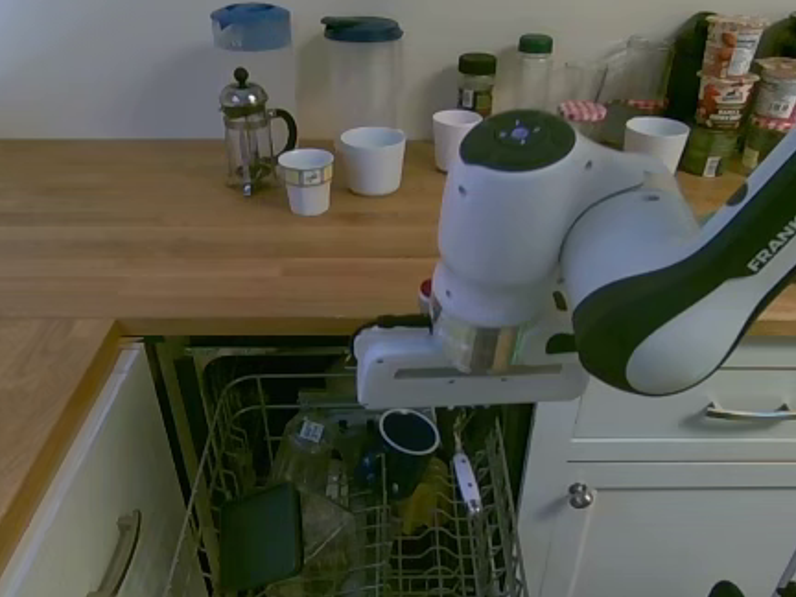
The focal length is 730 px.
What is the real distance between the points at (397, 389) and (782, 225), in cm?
31.5
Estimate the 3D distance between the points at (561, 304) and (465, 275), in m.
0.111
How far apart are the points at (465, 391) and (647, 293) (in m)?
0.226
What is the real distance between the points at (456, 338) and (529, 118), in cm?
16.1
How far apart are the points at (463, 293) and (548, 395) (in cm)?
16.3
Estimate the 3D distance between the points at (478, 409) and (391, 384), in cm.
9.5
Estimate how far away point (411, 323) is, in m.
0.575
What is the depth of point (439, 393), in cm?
62.4
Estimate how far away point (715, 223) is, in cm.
40.8
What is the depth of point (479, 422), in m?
0.673
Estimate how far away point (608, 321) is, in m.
0.437
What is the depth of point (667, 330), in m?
0.426
